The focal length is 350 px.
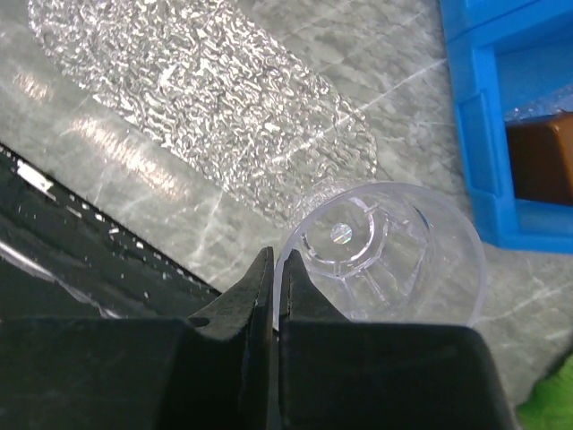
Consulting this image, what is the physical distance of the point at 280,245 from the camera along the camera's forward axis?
0.967 feet

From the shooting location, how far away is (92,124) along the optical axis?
268 millimetres

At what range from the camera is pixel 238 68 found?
0.886ft

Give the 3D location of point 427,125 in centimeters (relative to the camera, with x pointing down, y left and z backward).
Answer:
(-7.2, -11.1, -29.0)

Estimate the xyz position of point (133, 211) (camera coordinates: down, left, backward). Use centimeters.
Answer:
(-0.1, 12.8, -28.1)

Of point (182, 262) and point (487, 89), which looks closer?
point (487, 89)

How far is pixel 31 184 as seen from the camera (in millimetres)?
271

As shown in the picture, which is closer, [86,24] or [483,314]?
[86,24]

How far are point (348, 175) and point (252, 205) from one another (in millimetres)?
82

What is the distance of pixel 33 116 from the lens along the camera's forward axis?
0.867 feet

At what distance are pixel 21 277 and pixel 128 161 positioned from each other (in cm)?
12.7

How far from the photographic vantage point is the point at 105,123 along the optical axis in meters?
0.269

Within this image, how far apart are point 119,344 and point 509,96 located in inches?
13.22

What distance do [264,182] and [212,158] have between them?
4.5 centimetres

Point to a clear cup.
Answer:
(385, 242)

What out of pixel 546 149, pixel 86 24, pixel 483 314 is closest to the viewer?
pixel 546 149

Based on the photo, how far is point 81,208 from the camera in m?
0.277

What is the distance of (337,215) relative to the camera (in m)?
0.250
